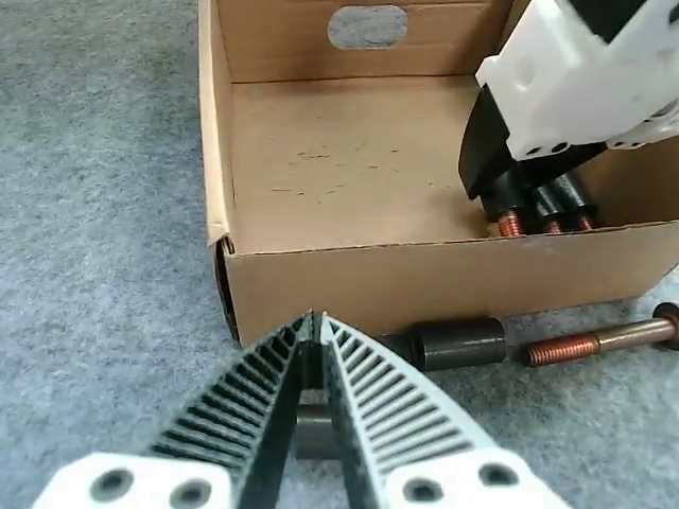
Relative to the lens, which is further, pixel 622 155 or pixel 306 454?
pixel 622 155

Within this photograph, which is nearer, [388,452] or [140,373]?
[388,452]

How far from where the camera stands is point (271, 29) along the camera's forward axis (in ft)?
0.901

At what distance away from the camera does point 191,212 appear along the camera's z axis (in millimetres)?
233

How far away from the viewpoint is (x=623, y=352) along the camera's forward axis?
0.656ft

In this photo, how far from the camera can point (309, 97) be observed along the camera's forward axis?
0.294 m

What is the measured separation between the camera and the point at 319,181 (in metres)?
0.250

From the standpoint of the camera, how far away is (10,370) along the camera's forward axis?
0.589ft

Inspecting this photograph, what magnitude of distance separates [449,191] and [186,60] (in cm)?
19.2

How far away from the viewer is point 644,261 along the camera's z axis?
0.187 m

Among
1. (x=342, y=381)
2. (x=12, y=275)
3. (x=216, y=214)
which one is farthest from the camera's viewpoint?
(x=12, y=275)

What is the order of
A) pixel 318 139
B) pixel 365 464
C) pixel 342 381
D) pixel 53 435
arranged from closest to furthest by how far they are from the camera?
pixel 365 464
pixel 342 381
pixel 53 435
pixel 318 139

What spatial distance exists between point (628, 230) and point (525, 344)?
0.202ft

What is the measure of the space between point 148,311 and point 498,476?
16.1cm

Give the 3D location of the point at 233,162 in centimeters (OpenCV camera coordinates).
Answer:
(-5.6, -4.8, 25.4)

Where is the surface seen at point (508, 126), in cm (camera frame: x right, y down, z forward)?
(6.2, -4.6, 17.5)

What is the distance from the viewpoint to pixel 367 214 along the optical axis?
9.40 inches

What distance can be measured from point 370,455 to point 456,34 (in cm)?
28.2

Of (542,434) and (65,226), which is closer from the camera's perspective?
(542,434)

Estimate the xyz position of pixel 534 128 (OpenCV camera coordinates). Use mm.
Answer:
(66, -42, 163)

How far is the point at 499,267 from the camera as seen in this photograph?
0.169m

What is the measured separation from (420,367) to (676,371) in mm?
107

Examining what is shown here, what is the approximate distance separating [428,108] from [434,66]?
3.6 cm
